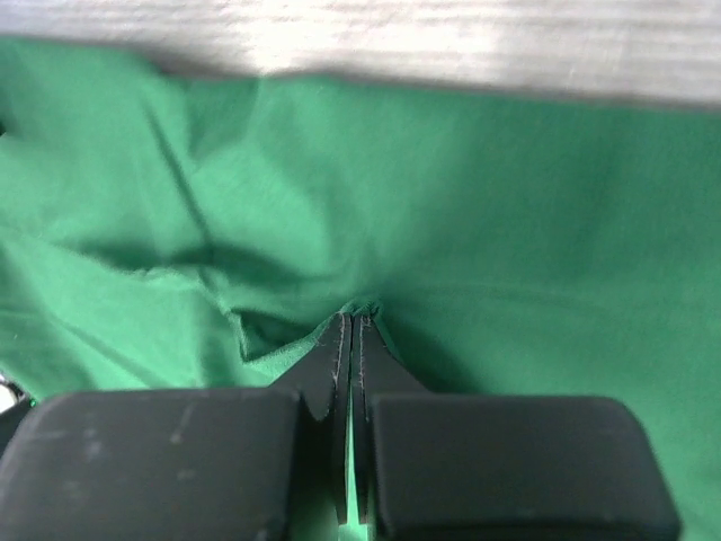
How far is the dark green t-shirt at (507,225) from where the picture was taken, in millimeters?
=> 130
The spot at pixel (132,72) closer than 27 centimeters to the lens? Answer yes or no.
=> Yes
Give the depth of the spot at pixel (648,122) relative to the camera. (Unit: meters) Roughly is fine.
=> 0.10
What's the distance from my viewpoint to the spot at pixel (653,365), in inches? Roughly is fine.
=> 5
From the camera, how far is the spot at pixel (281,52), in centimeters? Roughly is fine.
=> 15
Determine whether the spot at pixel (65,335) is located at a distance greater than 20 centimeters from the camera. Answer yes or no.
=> Yes
